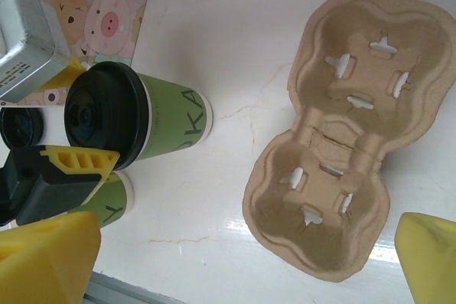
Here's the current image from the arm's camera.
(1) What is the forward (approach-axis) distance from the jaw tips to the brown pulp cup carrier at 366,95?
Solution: Approximately 162 mm
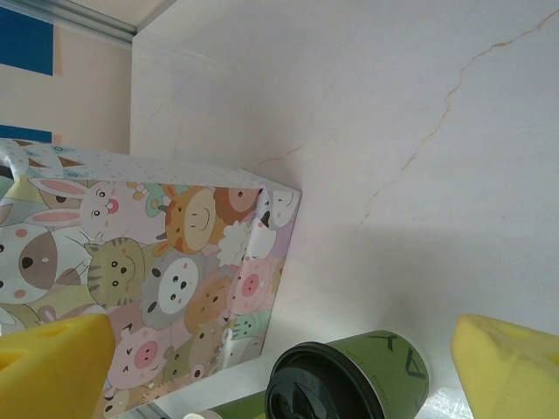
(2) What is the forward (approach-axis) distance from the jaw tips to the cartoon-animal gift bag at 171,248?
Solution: Approximately 164 mm
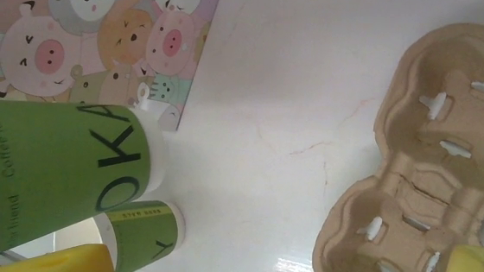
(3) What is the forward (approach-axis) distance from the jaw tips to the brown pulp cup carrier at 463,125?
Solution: Approximately 155 mm
